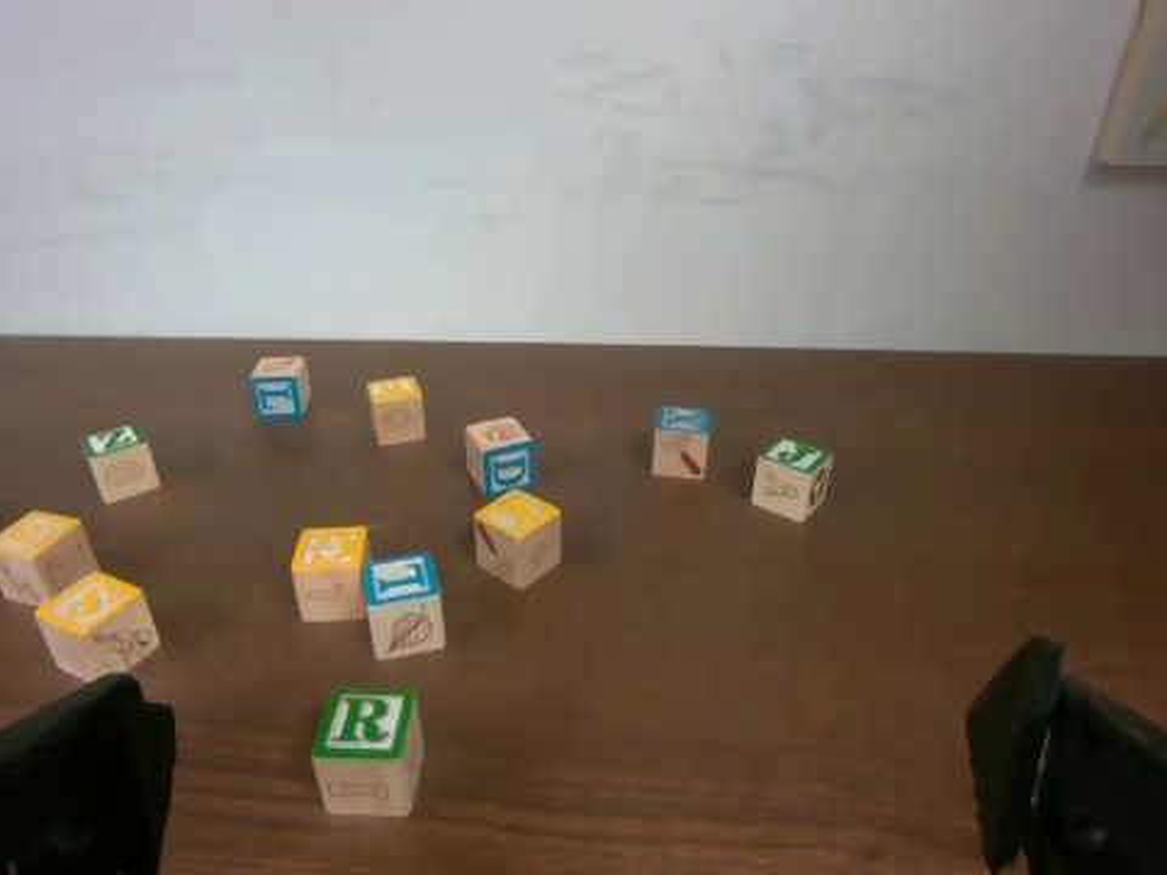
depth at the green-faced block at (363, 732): 0.266 metres
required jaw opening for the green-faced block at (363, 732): 0.030 metres
